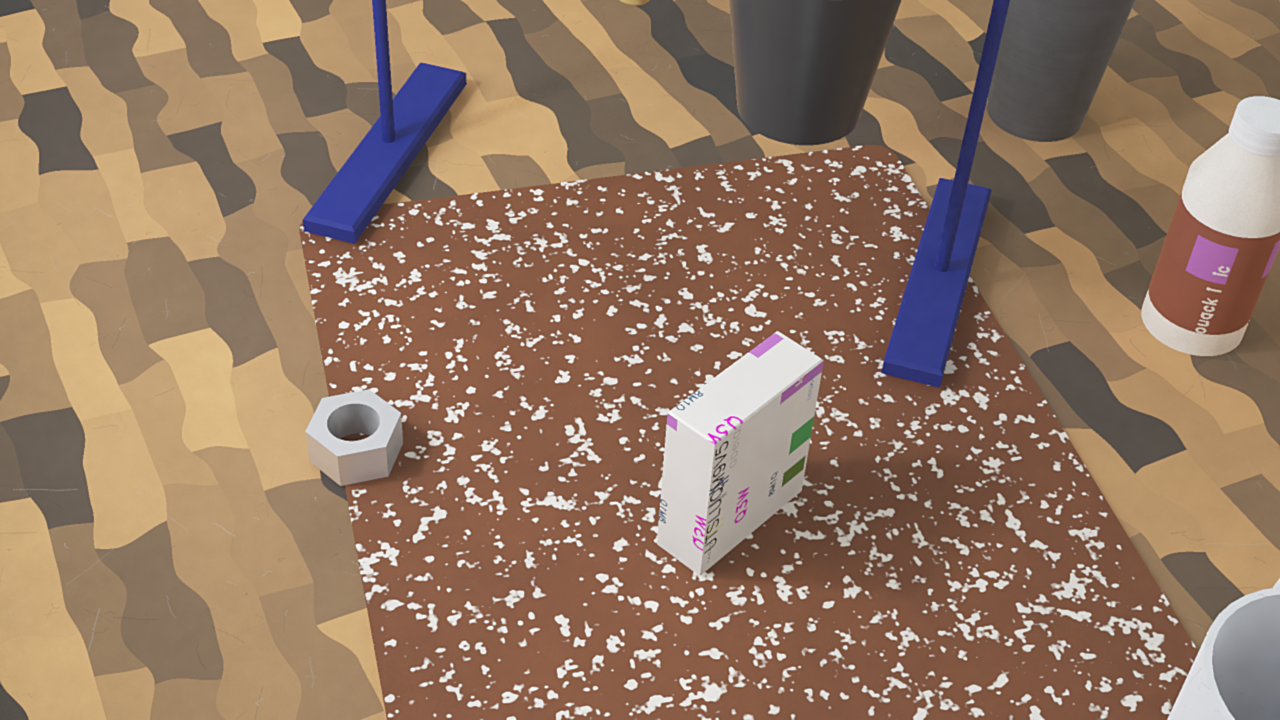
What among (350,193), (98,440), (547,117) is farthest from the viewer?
(547,117)

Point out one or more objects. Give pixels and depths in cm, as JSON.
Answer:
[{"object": "box", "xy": [737, 451], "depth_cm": 70.0}]

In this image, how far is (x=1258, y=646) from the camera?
2.089ft

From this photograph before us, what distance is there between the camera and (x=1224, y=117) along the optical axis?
3.344ft

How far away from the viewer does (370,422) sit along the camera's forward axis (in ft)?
2.573

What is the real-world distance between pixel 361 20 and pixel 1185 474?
1.881ft

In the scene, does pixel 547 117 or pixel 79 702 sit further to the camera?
pixel 547 117

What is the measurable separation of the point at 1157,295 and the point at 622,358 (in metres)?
0.279

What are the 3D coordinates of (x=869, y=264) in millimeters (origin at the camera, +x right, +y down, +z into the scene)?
(124, -52, 900)

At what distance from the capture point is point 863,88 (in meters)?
0.760

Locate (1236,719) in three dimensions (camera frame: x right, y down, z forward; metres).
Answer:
(0.240, 0.145, 0.671)

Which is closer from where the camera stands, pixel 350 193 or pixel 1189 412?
pixel 1189 412

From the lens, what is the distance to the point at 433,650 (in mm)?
703

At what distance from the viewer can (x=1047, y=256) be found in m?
0.914

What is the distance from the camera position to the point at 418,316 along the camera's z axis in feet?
2.799

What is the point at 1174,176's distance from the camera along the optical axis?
97.3 cm

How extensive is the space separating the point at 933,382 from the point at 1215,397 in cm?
14.5

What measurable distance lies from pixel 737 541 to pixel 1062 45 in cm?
37.3
